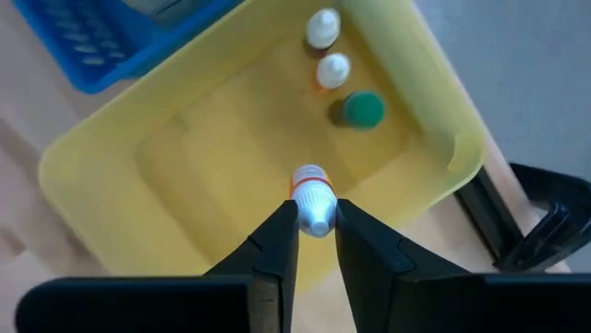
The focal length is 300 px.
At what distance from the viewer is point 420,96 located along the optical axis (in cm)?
16.2

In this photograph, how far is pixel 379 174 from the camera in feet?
0.686

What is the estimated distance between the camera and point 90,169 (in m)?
0.162

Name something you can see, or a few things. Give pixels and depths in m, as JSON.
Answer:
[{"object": "yellow plastic bin", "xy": [102, 150], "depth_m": 0.167}]

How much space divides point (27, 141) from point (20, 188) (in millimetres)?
33

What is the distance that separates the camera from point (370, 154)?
0.207 m

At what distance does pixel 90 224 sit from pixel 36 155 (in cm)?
9.8

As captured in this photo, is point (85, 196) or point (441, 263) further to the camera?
point (85, 196)

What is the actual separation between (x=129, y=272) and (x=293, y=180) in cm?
9.9

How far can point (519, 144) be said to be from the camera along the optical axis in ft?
3.475

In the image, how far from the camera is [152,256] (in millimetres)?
184

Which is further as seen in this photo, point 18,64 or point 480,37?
point 480,37

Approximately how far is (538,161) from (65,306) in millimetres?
1377

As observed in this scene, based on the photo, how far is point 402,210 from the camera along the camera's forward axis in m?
0.152

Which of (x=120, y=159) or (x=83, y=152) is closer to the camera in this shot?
(x=83, y=152)

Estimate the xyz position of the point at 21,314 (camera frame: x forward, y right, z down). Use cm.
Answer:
(3.6, -3.3, 1.8)

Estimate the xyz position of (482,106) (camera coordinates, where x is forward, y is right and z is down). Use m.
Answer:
(1.036, 0.656, -0.205)

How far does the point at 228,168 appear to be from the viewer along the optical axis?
0.680ft
